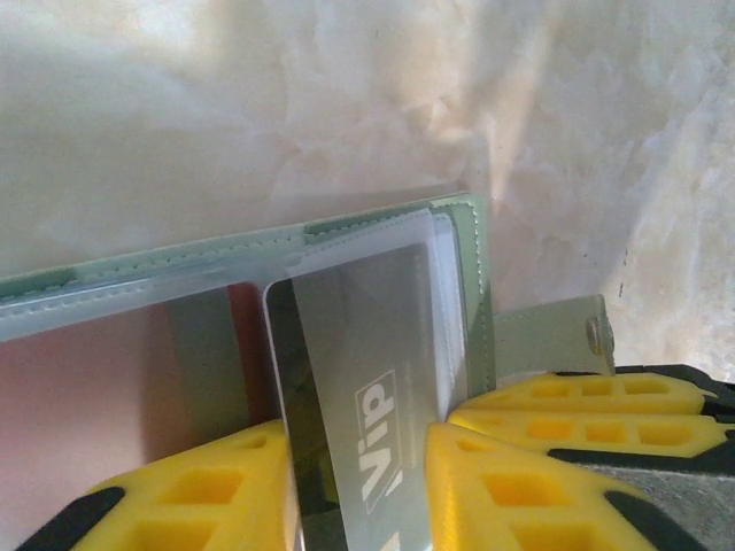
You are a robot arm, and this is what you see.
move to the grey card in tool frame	3 millimetres to the left; 22 millimetres up; 12 millimetres forward
